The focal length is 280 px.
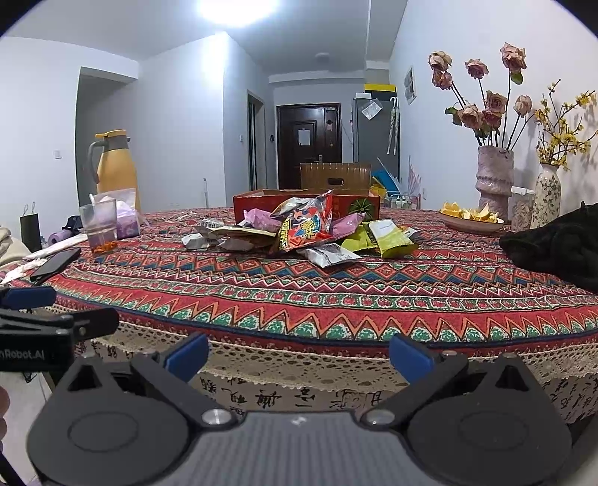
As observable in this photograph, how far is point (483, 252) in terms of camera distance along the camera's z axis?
398 mm

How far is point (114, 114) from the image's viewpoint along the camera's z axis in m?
2.792

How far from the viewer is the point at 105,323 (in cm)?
14.3

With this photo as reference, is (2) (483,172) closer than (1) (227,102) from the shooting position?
Yes

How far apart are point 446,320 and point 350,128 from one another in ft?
16.414

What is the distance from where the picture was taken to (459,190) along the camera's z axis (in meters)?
1.243

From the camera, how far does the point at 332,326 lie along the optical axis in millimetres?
221

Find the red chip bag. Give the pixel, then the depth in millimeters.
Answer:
(310, 224), 415 millimeters

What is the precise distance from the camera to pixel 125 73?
2.360 m

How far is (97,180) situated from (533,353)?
3.158 feet

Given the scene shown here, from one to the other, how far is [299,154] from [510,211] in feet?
14.987

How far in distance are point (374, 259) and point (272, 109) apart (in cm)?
497.4

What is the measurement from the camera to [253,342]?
0.214m

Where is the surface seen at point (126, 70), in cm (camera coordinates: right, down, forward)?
(-226.1, -258.0, 234.9)

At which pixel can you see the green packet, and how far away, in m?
(392, 239), 0.398 m

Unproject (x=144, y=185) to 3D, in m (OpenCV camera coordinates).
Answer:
(-2.042, -1.097, 3.093)

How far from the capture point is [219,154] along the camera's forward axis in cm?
283.8

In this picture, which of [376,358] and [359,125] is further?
[359,125]

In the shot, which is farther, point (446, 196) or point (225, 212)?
point (446, 196)
